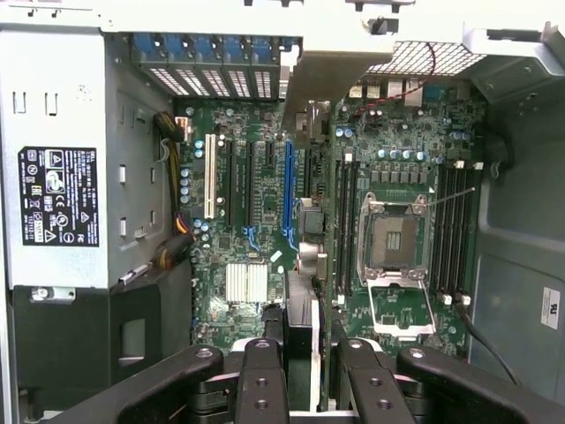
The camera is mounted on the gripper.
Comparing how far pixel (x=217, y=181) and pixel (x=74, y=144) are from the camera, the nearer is pixel (x=74, y=144).
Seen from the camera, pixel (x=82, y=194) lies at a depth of 22.4 cm.
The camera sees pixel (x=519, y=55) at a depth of 23.0 cm.
